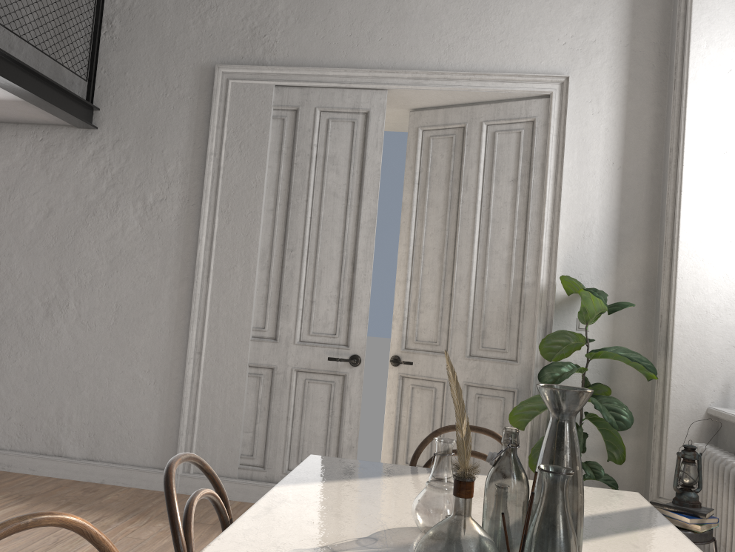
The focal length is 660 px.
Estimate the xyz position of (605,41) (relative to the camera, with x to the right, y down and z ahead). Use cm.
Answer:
(153, -151, 425)

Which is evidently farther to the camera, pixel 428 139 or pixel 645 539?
pixel 428 139

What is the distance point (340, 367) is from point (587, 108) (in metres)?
2.32

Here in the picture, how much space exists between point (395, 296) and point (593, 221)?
1434mm

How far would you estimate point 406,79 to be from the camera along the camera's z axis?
4.40 m

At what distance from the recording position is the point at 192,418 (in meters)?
4.43

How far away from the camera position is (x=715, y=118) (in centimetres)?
377

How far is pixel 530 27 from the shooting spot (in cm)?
432

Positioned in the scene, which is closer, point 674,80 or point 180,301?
point 674,80

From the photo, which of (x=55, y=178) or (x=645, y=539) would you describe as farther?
(x=55, y=178)

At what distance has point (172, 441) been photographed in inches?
175

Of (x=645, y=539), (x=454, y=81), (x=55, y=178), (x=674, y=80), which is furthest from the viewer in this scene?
(x=55, y=178)

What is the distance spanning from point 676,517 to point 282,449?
8.12ft

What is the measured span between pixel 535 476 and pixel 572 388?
0.47 m

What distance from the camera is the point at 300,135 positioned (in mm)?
4497

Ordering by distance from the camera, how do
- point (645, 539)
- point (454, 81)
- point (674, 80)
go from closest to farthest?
1. point (645, 539)
2. point (674, 80)
3. point (454, 81)

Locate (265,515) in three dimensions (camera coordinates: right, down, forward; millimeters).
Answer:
(-246, 575, 1574)

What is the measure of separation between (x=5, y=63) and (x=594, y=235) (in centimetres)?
367

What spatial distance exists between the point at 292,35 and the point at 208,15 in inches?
24.9

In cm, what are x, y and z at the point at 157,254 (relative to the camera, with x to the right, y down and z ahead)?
(-146, -15, 455)

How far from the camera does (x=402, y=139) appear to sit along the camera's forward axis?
43944 millimetres

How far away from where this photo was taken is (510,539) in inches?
48.5

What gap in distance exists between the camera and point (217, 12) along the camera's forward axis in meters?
4.63
